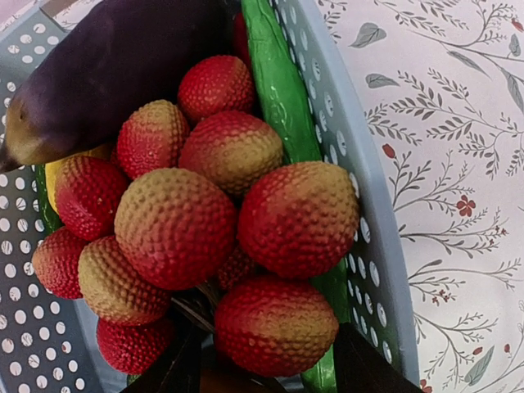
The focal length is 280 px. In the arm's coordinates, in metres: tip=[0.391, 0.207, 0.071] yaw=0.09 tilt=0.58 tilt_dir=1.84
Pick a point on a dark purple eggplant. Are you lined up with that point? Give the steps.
Dark purple eggplant: at (124, 59)
Where the gripper would land: (266, 337)
Gap right in the picture ≈ -0.055 m
Gap up in the picture ≈ 0.110 m
Picture right, in the arm's axes = (cos(yaw), sin(yaw)) = (cos(0.09), sin(0.09)) = (0.996, 0.090)
Picture up, in the arm's axes = (-sin(yaw), cos(yaw)) = (-0.090, 0.996)
Move = gap right × picture right + gap up × picture up = -0.055 × (0.996, 0.090) + 0.110 × (-0.090, 0.996) = (-0.065, 0.105) m
Target = tip + move = (0.391, 0.207) + (-0.065, 0.105) = (0.326, 0.312) m
Length of the move = √((-0.065)² + 0.105²) = 0.123 m
Lined up (within 0.02 m)? 0.123 ≥ 0.02, so no
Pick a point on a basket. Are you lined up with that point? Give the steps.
Basket: at (47, 344)
Where the gripper would land: (266, 337)
Gap right in the picture ≈ -0.149 m
Gap up in the picture ≈ -0.038 m
Picture right, in the arm's axes = (cos(yaw), sin(yaw)) = (cos(0.09), sin(0.09)) = (0.996, 0.090)
Picture up, in the arm's axes = (-sin(yaw), cos(yaw)) = (-0.090, 0.996)
Move = gap right × picture right + gap up × picture up = -0.149 × (0.996, 0.090) + (-0.038) × (-0.090, 0.996) = (-0.145, -0.051) m
Target = tip + move = (0.391, 0.207) + (-0.145, -0.051) = (0.246, 0.156) m
Length of the move = √((-0.145)² + (-0.051)²) = 0.154 m
Lined up (within 0.02 m)? 0.154 ≥ 0.02, so no
